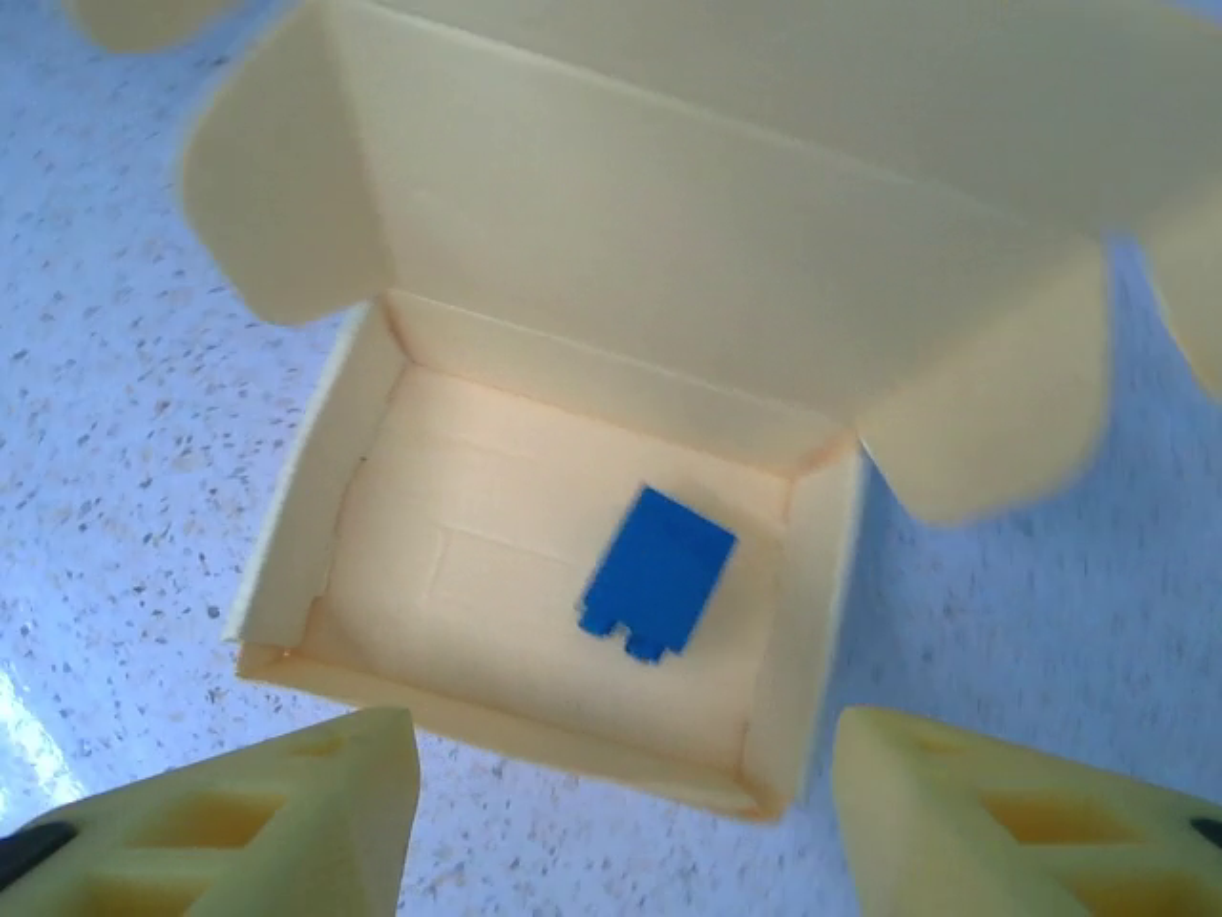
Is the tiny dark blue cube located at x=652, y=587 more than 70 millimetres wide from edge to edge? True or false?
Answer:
False
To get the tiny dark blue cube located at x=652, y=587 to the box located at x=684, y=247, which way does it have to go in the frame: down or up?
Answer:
Up
